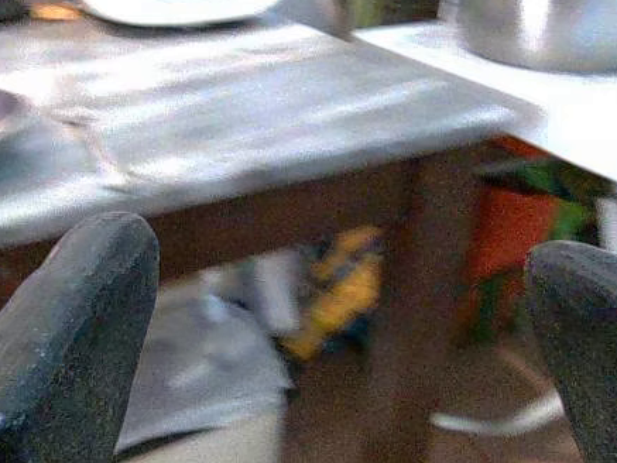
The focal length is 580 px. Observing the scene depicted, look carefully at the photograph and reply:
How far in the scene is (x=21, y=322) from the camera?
0.067m

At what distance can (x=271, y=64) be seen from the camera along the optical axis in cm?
56.6

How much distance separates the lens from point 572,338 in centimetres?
8.7

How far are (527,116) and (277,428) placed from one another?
0.604m

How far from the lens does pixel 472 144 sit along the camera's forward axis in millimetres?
459

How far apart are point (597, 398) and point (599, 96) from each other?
48.8 cm

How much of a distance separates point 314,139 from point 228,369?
0.520 meters

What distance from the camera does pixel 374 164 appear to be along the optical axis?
42.2cm

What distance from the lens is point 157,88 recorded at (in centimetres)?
50.1

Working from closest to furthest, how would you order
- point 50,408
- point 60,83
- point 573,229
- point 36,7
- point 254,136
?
1. point 50,408
2. point 254,136
3. point 60,83
4. point 36,7
5. point 573,229

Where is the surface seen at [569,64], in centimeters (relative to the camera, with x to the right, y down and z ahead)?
(25.2, -16.2, 54.8)

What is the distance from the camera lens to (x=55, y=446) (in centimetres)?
6.4

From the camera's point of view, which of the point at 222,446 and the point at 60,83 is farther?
the point at 222,446

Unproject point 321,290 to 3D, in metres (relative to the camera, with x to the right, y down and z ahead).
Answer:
(0.020, 0.093, 0.916)

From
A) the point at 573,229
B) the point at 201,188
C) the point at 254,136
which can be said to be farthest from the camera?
the point at 573,229

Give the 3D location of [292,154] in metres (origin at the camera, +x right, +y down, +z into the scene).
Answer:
(-0.011, -0.052, 0.384)

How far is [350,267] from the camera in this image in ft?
2.829

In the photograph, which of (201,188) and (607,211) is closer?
(201,188)

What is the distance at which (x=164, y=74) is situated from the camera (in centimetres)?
53.9

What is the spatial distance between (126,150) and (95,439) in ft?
1.112

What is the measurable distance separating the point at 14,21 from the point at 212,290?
1.630ft

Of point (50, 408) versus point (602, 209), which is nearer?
point (50, 408)

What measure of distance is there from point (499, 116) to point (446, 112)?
0.135 feet
